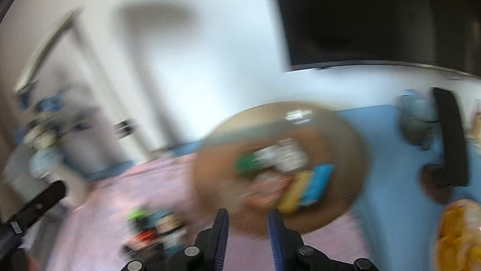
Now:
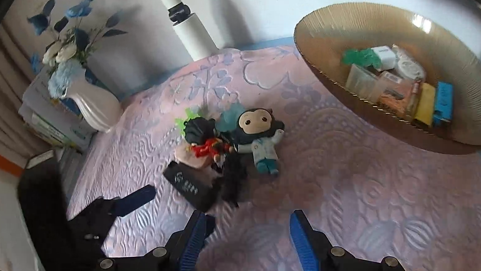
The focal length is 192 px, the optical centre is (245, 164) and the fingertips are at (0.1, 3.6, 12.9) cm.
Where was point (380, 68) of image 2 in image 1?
[262, 167]
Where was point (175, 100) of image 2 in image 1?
[125, 197]
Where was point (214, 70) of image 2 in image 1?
[151, 176]
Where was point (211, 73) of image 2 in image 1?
[150, 178]
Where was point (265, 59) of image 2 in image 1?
[187, 166]
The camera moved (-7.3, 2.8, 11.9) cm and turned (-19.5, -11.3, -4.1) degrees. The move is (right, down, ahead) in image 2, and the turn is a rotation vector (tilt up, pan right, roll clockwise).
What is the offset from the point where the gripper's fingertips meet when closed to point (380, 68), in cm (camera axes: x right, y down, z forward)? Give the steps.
Same point in image 1: (262, 167)
Lens distortion: too large to triangulate
Depth by eye ~ 17.4 cm
Right of the camera ~ 17.0 cm
Down from the camera ~ -12.2 cm
From the fingertips = (right, down, depth) - fingertips = (17.0, -12.2, 17.4) - (0.1, 3.6, 12.9) = (16.9, -15.8, 4.5) cm
If I closed now, would that point be between the fingertips? no
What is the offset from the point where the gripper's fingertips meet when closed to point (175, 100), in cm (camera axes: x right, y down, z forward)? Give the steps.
Same point in image 1: (125, 197)
Lens distortion: too large to triangulate
Depth by eye ~ 28.2 cm
Right of the camera ~ -11.3 cm
Down from the camera ~ -10.3 cm
From the fingertips = (right, down, depth) - fingertips = (-11.3, -10.3, 28.2) - (0.1, 3.6, 12.9) = (-11.4, -13.9, 15.3) cm
If I closed now, would that point be between the fingertips? no
